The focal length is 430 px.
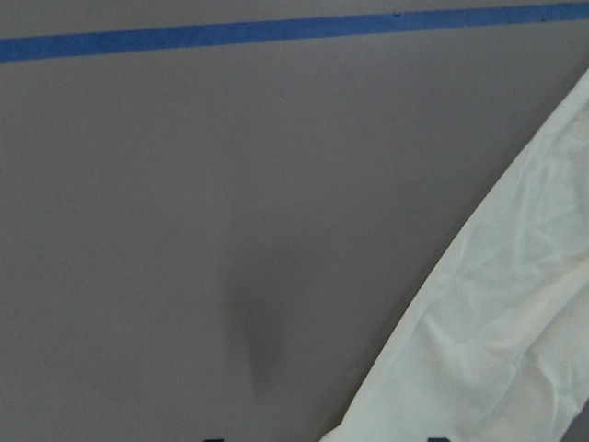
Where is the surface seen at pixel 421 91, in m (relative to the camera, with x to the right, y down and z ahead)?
(0.063, -0.066, 0.214)

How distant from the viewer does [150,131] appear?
18.3 centimetres

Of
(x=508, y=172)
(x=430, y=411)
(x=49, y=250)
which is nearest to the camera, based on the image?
(x=49, y=250)

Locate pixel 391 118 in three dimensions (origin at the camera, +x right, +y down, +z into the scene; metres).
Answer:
(0.047, -0.051, 0.209)

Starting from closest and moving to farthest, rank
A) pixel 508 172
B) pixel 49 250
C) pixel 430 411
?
1. pixel 49 250
2. pixel 430 411
3. pixel 508 172

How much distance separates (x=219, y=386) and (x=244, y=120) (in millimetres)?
116

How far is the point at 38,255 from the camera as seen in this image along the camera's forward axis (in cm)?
16.9

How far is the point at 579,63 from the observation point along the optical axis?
23.8 cm

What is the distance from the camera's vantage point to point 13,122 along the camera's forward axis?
0.563 ft

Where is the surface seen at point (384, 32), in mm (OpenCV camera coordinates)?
(44, -95, 212)

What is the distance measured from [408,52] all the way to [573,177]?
110 mm

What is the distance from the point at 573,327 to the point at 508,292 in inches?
1.54

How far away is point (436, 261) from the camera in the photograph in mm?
208

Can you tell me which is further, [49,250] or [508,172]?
[508,172]

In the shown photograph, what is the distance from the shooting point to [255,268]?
18.8cm

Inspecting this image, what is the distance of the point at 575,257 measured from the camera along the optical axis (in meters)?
0.221

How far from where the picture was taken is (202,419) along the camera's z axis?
0.177 meters

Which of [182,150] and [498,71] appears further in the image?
[498,71]

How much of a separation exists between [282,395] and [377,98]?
144 mm

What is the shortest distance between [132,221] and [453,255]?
147 millimetres

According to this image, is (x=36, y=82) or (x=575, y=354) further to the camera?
(x=575, y=354)

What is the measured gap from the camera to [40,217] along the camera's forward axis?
171 mm

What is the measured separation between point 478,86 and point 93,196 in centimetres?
19.3
